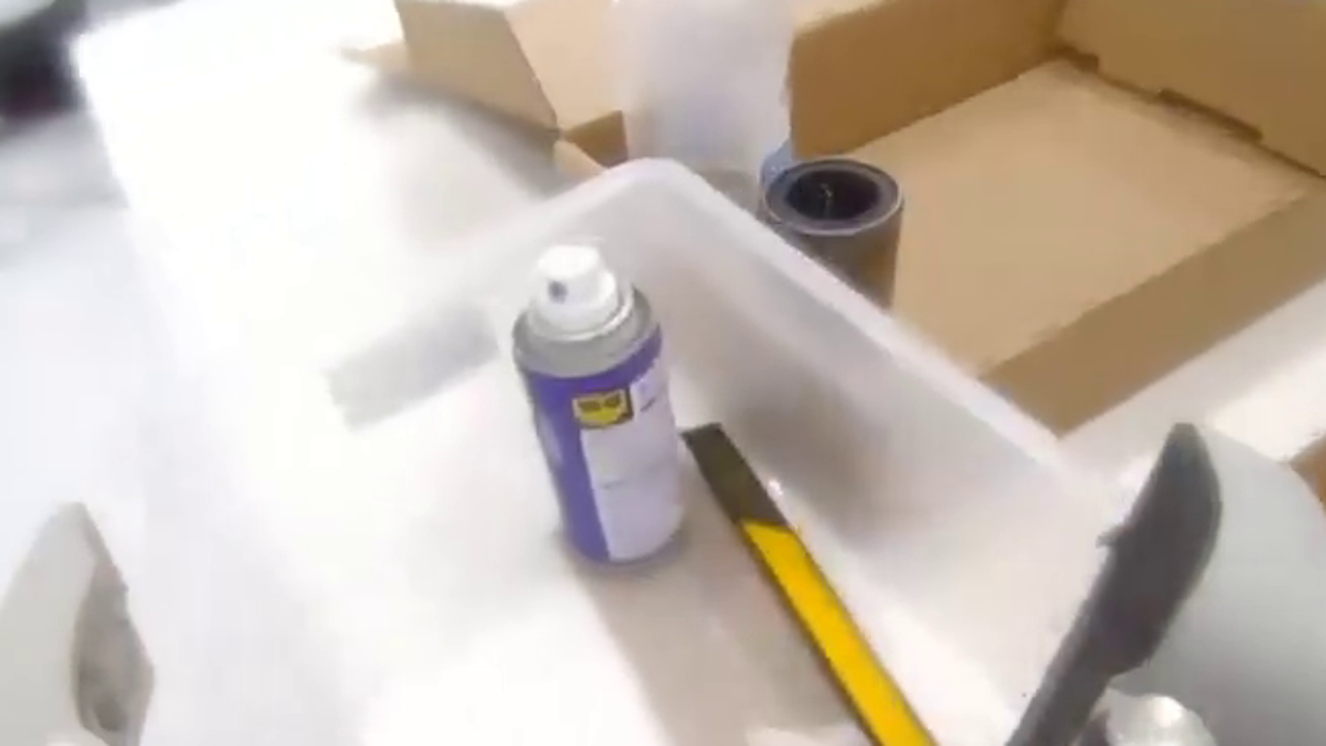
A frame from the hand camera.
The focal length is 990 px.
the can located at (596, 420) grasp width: 4.1 centimeters.
